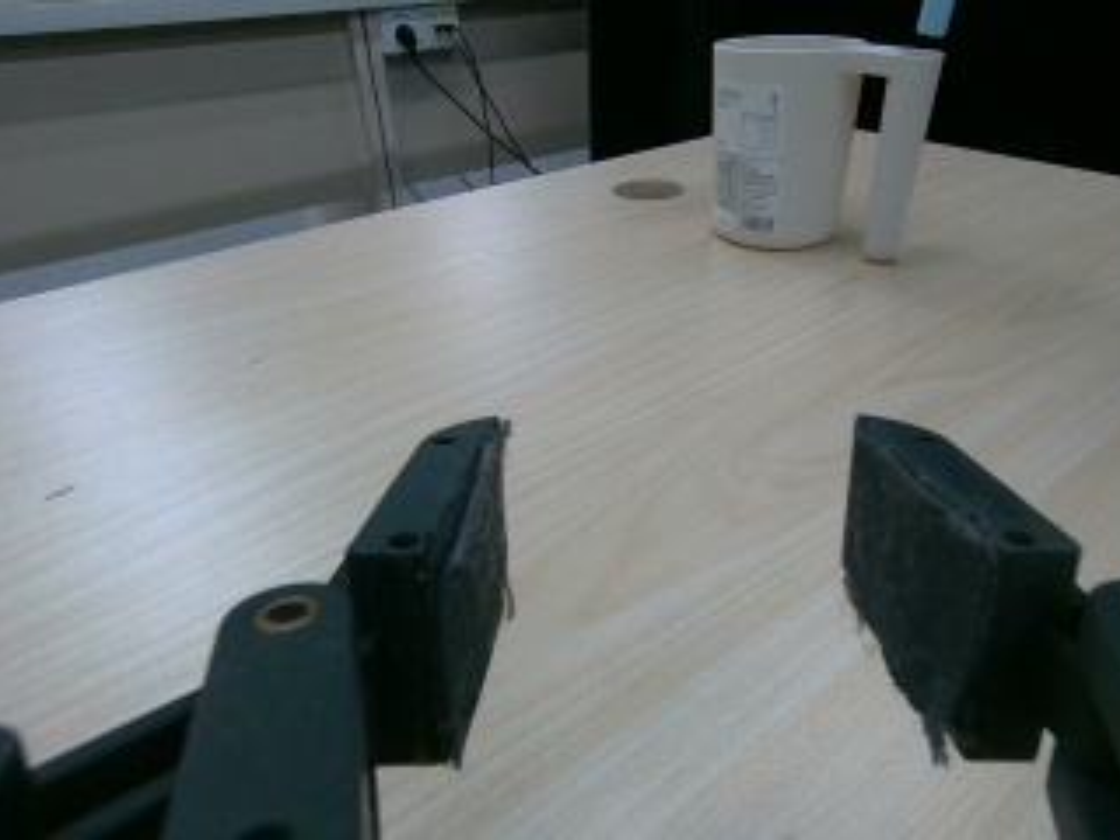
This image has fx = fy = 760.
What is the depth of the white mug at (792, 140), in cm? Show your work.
Real size ≈ 9.8 cm
Opposite edges: (715, 131), (917, 156)
Size in the image = √((917 - 715)² + (156 - 131)²) = 204 px
Distance = focal length · real size / size in the image = 760 · 9.8 / 204 = 36.5 cm
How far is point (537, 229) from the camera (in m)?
0.44
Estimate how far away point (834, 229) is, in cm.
41.2
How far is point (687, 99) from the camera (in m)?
1.38
